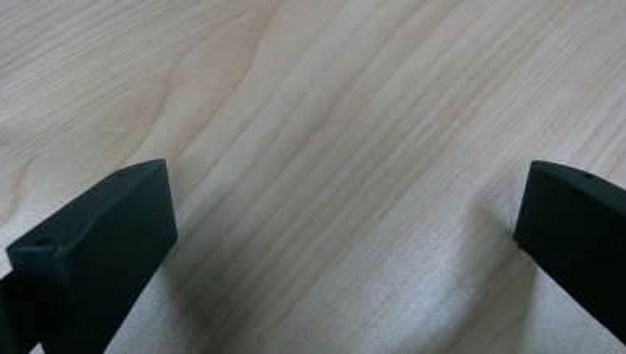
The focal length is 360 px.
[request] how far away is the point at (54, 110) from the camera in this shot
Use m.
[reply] Around 0.134 meters.
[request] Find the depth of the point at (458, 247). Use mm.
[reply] Around 110 millimeters.
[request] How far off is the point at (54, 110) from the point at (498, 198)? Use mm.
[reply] Around 163 millimeters.
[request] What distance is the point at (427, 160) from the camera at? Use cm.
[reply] Around 12.2 centimeters.
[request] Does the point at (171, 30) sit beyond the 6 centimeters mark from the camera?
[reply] Yep.
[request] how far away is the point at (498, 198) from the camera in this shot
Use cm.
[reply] Around 11.6 centimeters.
